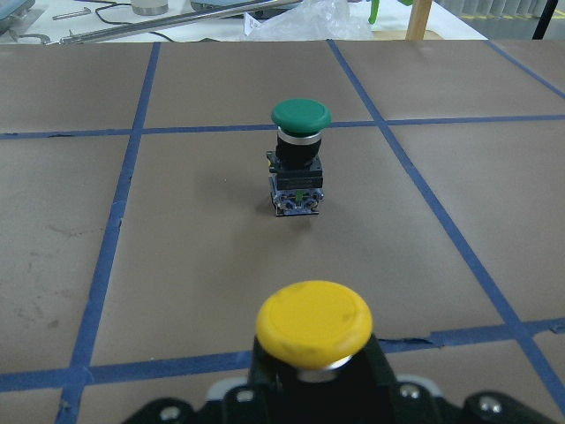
Please tell me the depth of the yellow cap at pixel 314,324 as seen from the camera. A rough figure will do. 14 centimetres
How far is it from the fingertips to the green-capped button at pixel 301,117? A rough figure will do. 15 centimetres
up or down, gripper frame, gripper line to the yellow cap at pixel 314,324, how far
A rough figure will do. 2 centimetres up
